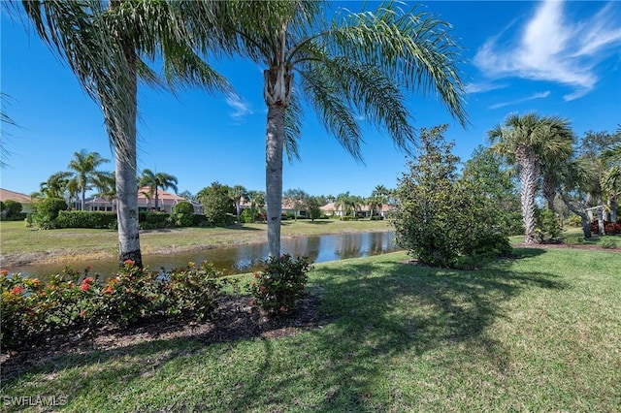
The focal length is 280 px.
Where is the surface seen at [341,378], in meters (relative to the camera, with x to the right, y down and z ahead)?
(0.29, 1.61, 2.58)

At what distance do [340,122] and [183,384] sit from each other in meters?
5.79

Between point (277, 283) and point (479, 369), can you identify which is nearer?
point (479, 369)

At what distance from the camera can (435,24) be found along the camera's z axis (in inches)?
148

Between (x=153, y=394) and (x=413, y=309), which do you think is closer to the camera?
(x=153, y=394)

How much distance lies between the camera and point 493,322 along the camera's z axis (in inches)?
152

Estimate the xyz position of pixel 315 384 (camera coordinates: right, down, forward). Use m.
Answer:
(0.05, 1.60, 2.48)

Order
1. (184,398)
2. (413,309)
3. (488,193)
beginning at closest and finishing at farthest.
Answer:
(184,398), (413,309), (488,193)

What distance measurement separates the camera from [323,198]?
78.4 meters

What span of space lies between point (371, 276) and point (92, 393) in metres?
5.14

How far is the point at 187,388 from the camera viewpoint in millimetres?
2373

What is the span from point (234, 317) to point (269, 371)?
54.6 inches

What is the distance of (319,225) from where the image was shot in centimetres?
3625

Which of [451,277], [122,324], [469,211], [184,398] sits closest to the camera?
[184,398]

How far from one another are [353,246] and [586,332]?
16.6m

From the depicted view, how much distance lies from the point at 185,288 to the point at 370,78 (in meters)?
4.80

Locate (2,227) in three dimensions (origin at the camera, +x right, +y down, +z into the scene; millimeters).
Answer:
(-22686, 1536, 20297)

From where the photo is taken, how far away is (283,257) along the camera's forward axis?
4043 millimetres

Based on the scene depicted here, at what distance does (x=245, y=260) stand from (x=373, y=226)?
27328mm

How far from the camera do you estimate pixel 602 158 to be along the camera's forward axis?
1015 centimetres

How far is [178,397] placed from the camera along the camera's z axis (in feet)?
7.41

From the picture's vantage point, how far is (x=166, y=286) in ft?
11.7
